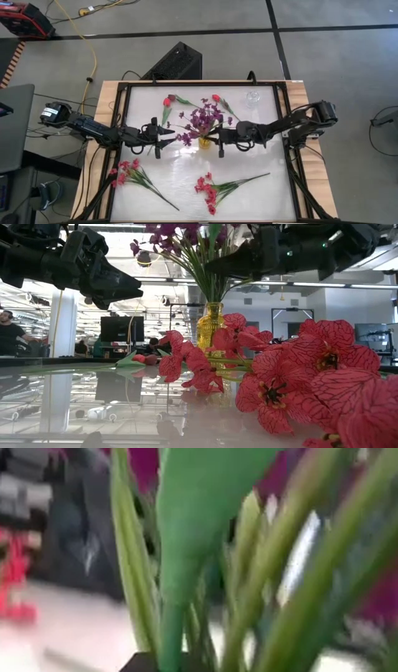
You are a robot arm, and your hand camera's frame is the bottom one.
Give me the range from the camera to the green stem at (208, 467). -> 9.4 centimetres, roughly.
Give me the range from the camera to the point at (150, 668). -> 9.2 centimetres, roughly.
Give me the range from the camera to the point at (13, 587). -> 49.1 centimetres, roughly.
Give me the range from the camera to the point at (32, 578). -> 52.9 centimetres, roughly.
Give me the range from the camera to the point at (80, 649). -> 43.9 centimetres, roughly.
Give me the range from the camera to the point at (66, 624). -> 47.4 centimetres, roughly.
